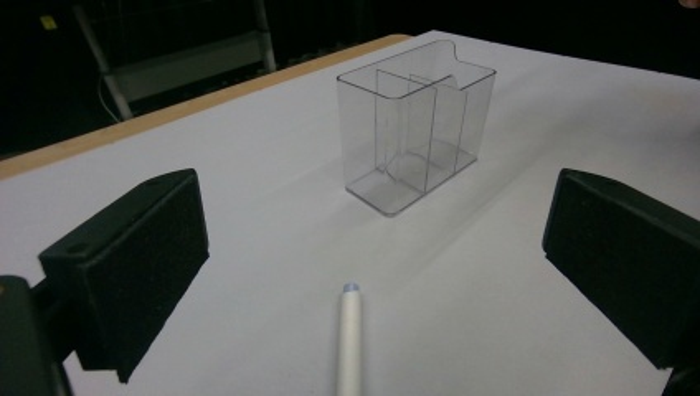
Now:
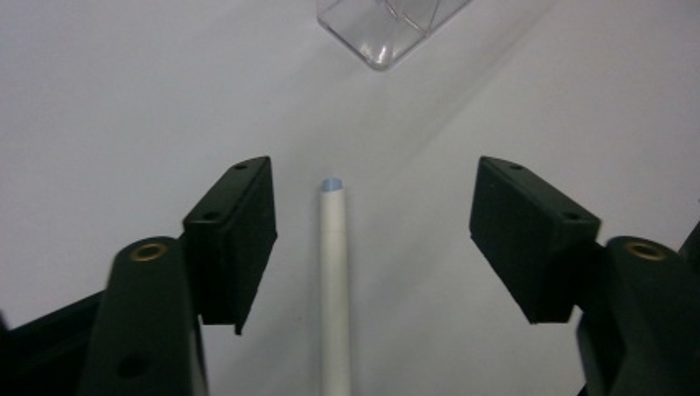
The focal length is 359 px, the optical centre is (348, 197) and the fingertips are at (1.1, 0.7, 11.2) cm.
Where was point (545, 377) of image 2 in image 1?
out of view
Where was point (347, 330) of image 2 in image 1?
out of view
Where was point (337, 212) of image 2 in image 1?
[354, 306]
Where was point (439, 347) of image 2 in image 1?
out of view
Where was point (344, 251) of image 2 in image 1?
[358, 337]
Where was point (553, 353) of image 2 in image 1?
out of view
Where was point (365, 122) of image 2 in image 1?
[379, 250]
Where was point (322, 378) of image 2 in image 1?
out of view
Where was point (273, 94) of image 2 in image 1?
[309, 233]
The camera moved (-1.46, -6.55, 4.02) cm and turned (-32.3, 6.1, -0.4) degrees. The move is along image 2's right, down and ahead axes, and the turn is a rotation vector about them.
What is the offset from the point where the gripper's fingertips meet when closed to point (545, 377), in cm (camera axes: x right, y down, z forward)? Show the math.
In image 1: out of view, so can't triangulate
Estimated depth ~ 16.2 cm
Right of the camera = (x - centre x) * depth / focal length = (545 - 348) * 16.2 / 359 = 8.9 cm
Down from the camera = (y - centre y) * depth / focal length = (377 - 197) * 16.2 / 359 = 8.1 cm
From the fingertips = (right, down, depth) - fingertips = (8.9, 8.1, 16.2) - (1.1, 0.7, 11.2) = (7.8, 7.4, 5.0) cm
Between the fingers? no
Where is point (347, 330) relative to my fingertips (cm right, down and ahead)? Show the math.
In image 1: out of view, so can't triangulate
Estimated depth ~ 15.8 cm
Right of the camera = (x - centre x) * depth / focal length = (347 - 348) * 15.8 / 359 = 0.0 cm
Down from the camera = (y - centre y) * depth / focal length = (330 - 197) * 15.8 / 359 = 5.9 cm
From the fingertips = (right, down, depth) - fingertips = (0.0, 5.9, 15.8) - (1.1, 0.7, 11.2) = (-1.1, 5.2, 4.6) cm
Between the fingers? no
